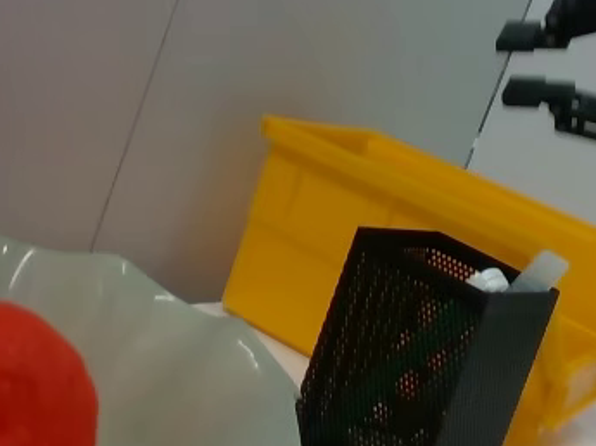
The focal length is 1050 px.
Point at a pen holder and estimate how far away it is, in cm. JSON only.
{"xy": [424, 358], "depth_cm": 43.4}
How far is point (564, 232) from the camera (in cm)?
66.1
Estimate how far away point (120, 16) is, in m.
0.546
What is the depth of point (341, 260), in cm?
58.6
